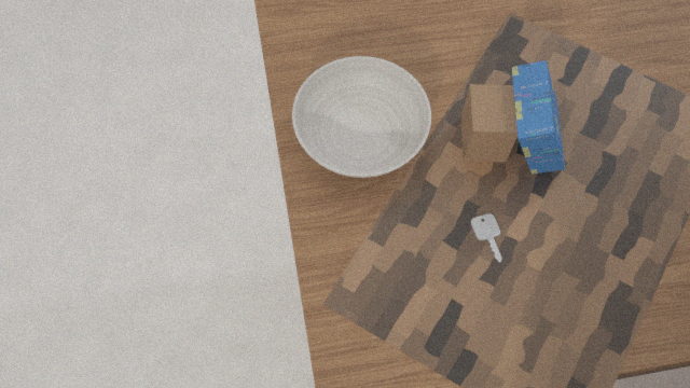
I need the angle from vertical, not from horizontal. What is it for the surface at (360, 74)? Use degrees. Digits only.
36
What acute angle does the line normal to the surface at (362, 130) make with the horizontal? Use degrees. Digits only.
90
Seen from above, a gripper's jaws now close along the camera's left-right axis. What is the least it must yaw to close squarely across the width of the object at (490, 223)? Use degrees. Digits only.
18
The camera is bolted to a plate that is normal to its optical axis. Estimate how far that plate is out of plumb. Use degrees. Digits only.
65
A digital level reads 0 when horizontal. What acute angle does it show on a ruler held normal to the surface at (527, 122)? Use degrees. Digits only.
68
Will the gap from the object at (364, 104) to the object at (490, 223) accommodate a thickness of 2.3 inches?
Yes.
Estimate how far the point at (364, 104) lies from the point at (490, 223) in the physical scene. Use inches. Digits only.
7.9
